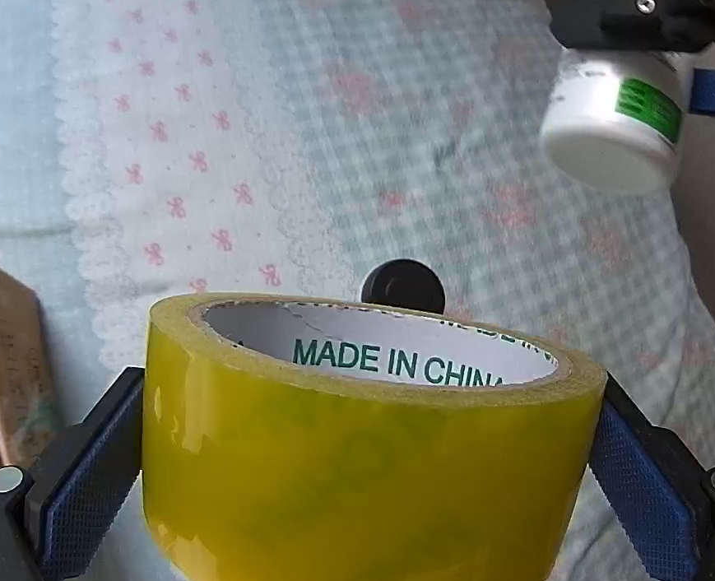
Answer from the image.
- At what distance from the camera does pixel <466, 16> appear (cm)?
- 43.7 cm
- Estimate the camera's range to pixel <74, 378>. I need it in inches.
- 11.7 in
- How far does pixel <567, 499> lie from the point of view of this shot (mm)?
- 87 mm
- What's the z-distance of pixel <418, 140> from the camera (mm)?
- 392 mm
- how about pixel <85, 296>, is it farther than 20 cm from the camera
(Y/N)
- Y
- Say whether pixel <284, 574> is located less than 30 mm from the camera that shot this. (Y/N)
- N
